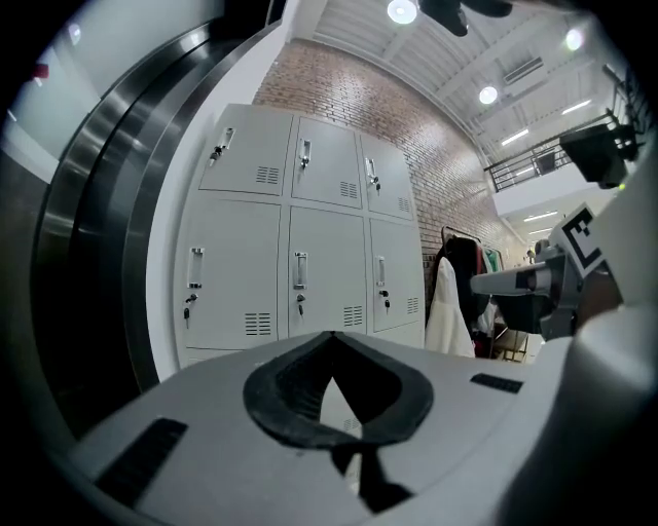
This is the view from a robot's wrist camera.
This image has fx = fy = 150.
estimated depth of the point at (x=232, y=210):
39 centimeters
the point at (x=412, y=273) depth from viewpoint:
61 centimeters
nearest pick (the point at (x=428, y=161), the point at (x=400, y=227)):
the point at (x=400, y=227)
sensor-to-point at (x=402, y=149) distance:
141 centimeters
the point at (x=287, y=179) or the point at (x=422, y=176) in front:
the point at (x=287, y=179)
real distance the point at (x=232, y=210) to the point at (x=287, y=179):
20 centimeters
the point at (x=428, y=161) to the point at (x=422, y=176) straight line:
41 centimeters
